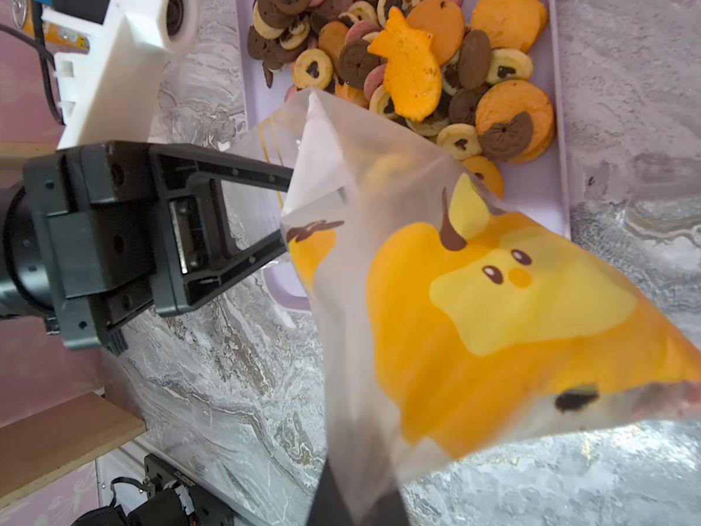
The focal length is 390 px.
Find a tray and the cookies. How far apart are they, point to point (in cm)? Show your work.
Tray: pixel (535, 189), depth ≈ 24.3 cm
Cookies: pixel (397, 26), depth ≈ 23.7 cm
Difference across the image ≈ 12.5 cm
Depth difference = 24.3 - 23.7 = 0.6 cm
Straight-line distance = sqrt(difference across the image^2 + depth difference^2) = sqrt(12.5^2 + 0.6^2) = 12.5 cm
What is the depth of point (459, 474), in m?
0.295
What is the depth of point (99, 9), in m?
0.155
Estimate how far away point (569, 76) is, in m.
0.230
